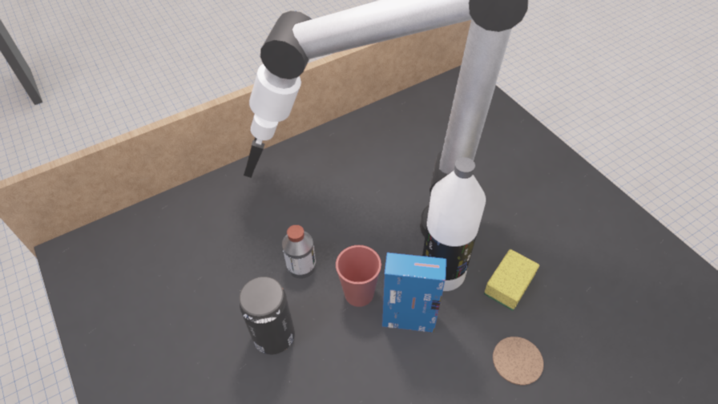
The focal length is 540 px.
Measured from the camera, is the bottle near column 299, row 252 farther than pixel column 520, row 151? Write 1 for yes and 0 for no. -> 0
I'm wondering how far the jar near column 267, row 315 is from the sponge near column 511, row 280. In cm, please. Tell me briefly. -> Close to 45.5 centimetres.
Relative to the camera, is the sponge near column 511, row 280 farther off than the jar near column 267, row 315? Write 1 for yes and 0 for no. -> 1
Where along the depth axis is the box near column 413, row 292, counting from the camera in cm? Answer in a sentence. -> It's 88.1 centimetres away.
how much farther is pixel column 298, row 104 compared to pixel column 280, row 326
In cm, please. Answer in a sentence. -> Pixel column 298, row 104 is farther by 34.9 centimetres.
Could you work out the distance between pixel column 413, row 320 and the box near column 413, row 292 in cm? Tell me briefly. -> Close to 10.0 centimetres.
How much is the distance from pixel column 360, row 239 to the bottle near column 299, row 252 in cm? Tell me briefly. -> 16.6 centimetres or so.
